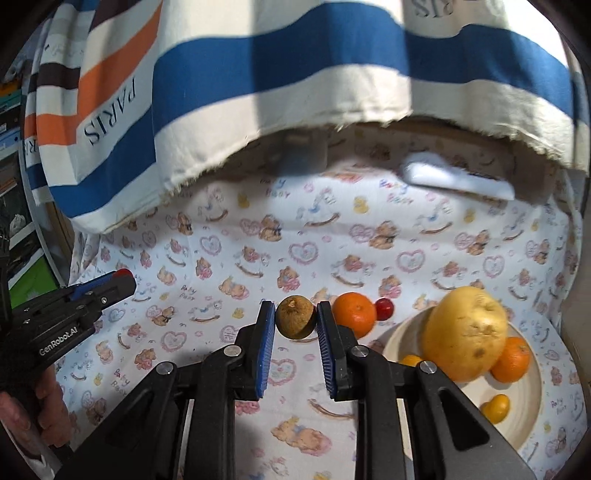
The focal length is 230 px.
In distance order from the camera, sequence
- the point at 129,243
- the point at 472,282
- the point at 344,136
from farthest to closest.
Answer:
the point at 129,243 > the point at 344,136 > the point at 472,282

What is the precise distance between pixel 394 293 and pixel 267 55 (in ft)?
0.976

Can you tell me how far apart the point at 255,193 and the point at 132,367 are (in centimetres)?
25.2

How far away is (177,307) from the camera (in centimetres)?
27.5

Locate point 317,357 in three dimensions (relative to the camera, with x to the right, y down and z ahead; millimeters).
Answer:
(22, 108, 207)

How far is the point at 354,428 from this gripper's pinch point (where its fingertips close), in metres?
0.120

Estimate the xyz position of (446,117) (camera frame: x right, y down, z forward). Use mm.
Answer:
(178, -155, 190)

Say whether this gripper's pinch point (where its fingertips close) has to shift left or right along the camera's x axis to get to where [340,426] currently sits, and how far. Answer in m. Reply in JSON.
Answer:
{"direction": "right", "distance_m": 0.036}

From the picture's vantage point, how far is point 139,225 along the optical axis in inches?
12.49

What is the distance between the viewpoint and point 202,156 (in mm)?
148

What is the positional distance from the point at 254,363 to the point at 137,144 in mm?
258

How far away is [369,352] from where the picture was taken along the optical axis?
3.05 inches

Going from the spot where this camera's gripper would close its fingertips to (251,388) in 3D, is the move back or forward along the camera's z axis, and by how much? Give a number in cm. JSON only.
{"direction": "back", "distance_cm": 6.6}

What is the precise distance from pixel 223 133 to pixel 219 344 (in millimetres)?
208

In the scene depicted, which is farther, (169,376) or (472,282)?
(472,282)

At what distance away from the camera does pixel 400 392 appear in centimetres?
6.4

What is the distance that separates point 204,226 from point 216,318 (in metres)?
0.122

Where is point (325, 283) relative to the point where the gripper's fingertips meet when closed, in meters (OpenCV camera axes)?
(0.036, 0.008, 0.153)

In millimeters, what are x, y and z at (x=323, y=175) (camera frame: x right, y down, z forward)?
(31, -82, 242)

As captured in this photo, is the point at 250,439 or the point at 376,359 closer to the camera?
the point at 376,359

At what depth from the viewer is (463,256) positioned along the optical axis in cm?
22.5

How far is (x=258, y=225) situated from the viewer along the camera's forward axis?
10.50 inches

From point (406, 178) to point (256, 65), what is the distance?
18.7 cm

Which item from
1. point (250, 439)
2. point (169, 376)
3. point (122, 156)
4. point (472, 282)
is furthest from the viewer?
point (472, 282)

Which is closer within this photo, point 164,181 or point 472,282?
point 164,181

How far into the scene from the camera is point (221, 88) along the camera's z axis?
0.456ft

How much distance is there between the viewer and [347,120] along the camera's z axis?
142 millimetres
